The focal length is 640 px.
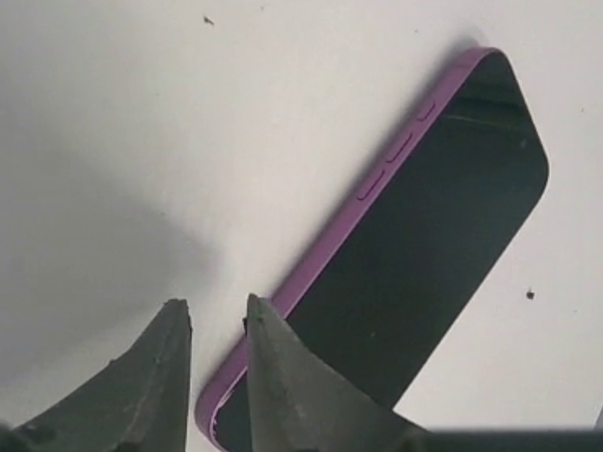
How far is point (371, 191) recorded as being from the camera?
0.616 feet

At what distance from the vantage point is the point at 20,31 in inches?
4.50

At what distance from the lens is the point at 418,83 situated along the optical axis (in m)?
0.20

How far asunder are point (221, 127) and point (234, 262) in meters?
0.04

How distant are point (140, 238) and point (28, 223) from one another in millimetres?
27

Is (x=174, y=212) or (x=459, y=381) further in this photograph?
(x=459, y=381)

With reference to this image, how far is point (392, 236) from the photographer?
7.74 inches

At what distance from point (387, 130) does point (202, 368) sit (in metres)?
0.09

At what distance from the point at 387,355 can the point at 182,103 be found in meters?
0.11

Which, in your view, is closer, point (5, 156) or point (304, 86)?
point (5, 156)

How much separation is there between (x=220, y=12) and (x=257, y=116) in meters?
0.03

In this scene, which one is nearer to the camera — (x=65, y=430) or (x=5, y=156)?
(x=65, y=430)

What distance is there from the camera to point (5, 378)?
131mm

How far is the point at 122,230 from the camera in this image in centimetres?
14.1

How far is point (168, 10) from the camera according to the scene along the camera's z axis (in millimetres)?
134

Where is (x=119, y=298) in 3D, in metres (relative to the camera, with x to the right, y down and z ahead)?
(-0.043, 0.017, 0.145)

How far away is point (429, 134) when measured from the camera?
7.64 inches

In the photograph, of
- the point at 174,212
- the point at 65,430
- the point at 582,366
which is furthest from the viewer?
the point at 582,366

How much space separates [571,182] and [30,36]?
0.23 meters

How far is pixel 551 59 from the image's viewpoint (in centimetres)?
24.3

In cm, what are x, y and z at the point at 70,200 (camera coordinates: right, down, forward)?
(-4.9, -0.5, 13.0)

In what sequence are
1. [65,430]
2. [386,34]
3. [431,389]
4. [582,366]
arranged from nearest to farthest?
[65,430]
[386,34]
[431,389]
[582,366]

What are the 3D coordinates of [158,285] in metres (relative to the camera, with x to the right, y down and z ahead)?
(-0.035, 0.014, 0.152)
